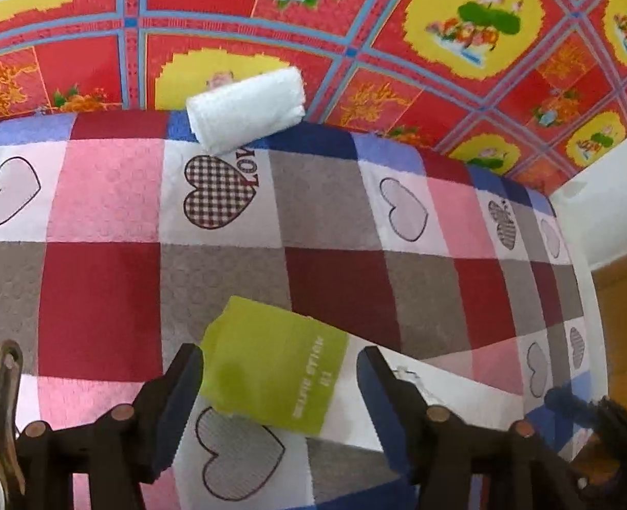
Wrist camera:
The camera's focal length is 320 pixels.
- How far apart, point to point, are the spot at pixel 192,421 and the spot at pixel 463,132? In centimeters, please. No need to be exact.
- 34 centimeters
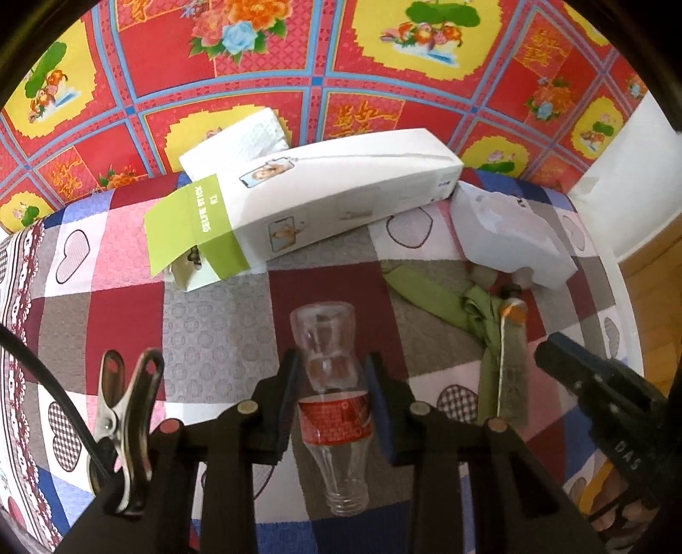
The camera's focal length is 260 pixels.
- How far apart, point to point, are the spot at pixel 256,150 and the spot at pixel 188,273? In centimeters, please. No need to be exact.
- 10 centimeters
